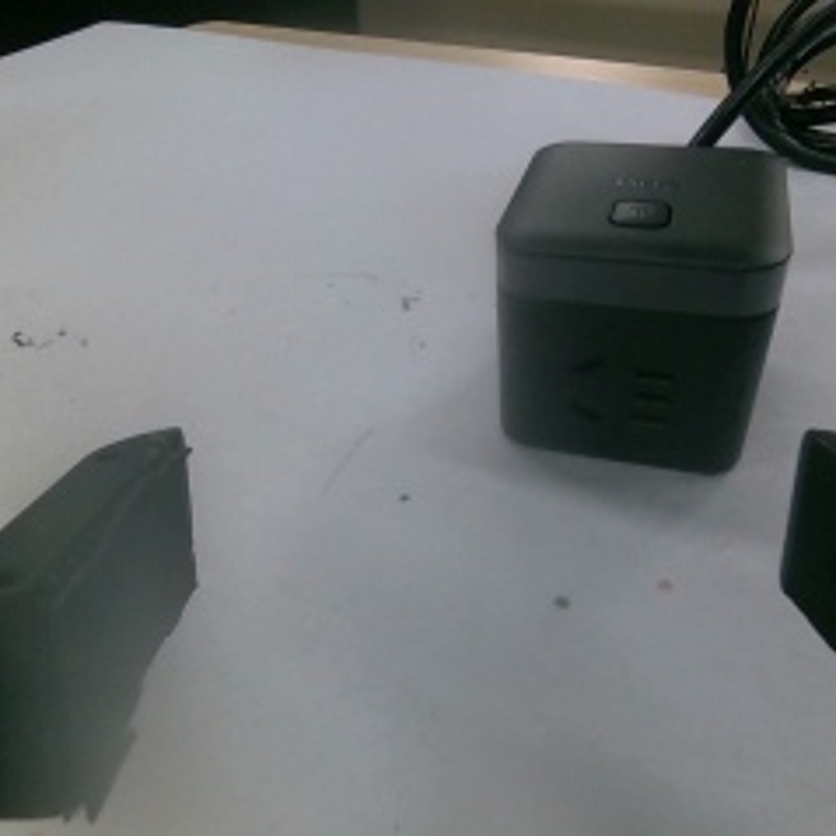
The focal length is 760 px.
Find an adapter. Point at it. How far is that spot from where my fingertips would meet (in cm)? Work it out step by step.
Where the fingertips would meet: at (478, 463), depth ≈ 11.2 cm
Adapter: at (645, 232), depth ≈ 15.5 cm
Forward = object depth - fingertip depth = 15.5 - 11.2 = 4.3 cm
Right of the fingertips ≈ 3.7 cm
Down from the fingertips ≈ -4.5 cm
Straight-line distance = √(forward² + right² + down²) = √(4.3² + 3.7² + (-4.5)²) = 7.2 cm
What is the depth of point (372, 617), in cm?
15.8
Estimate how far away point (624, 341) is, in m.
0.163
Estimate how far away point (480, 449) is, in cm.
19.3
